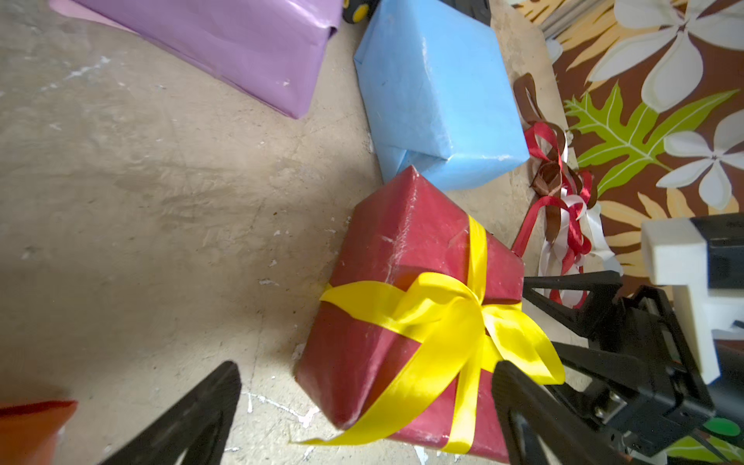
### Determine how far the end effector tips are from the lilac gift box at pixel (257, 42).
About 17.5cm from the lilac gift box at pixel (257, 42).

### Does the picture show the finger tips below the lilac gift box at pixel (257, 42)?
Yes.

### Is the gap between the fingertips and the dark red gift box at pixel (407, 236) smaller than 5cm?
No.

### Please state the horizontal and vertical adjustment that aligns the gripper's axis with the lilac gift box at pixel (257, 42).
Aligning the claw with the lilac gift box at pixel (257, 42) in gripper coordinates takes 6.6cm to the left and 11.1cm up.

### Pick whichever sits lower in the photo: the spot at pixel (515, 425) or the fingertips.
The spot at pixel (515, 425) is lower in the photo.

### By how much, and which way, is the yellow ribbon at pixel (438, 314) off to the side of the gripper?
It's 3.5cm to the right.

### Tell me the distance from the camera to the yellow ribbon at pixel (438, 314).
I'd say 13.5cm.

